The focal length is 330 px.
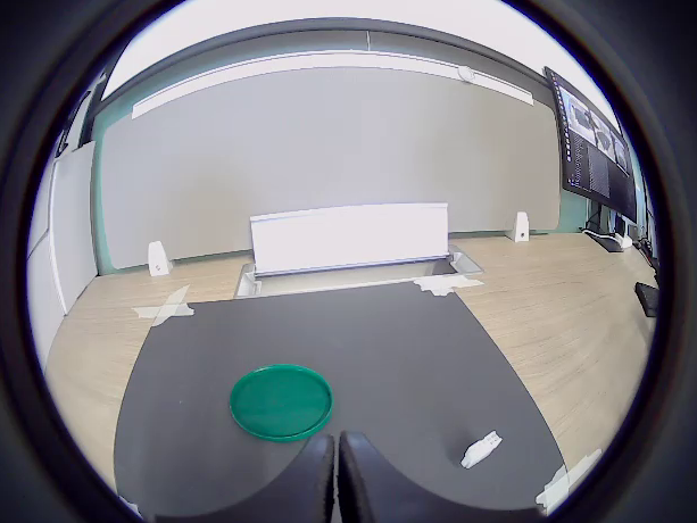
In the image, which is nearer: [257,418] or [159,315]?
[257,418]

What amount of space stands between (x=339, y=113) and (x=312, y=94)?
5.3 centimetres

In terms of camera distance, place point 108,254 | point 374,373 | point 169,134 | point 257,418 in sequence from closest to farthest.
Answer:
point 257,418, point 374,373, point 169,134, point 108,254

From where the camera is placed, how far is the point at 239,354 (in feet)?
0.96

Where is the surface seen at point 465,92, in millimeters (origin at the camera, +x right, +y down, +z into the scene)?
(205, -301, 437)

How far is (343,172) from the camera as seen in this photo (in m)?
0.47

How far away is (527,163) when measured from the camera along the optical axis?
0.51m

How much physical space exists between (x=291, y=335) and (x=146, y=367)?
17.9 centimetres

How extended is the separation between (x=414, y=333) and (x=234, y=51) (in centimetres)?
51.7

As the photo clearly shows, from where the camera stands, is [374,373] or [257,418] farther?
[374,373]

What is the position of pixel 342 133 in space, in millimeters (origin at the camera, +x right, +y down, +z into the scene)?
(-8, -192, 447)

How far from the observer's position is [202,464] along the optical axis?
0.16 meters

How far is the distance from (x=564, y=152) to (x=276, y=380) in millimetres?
706

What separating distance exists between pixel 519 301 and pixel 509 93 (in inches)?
16.22

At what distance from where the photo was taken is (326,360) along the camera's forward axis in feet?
0.94

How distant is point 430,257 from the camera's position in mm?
523

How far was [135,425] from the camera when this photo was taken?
17.3cm

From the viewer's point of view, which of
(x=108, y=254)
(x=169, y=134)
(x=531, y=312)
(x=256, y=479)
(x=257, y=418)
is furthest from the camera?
(x=108, y=254)

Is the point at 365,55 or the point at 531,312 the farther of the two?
the point at 365,55

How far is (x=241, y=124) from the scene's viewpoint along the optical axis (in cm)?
41.3

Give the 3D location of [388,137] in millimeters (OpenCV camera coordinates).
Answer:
(61, -193, 459)

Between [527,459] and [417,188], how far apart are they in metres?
0.45

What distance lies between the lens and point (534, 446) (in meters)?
0.15
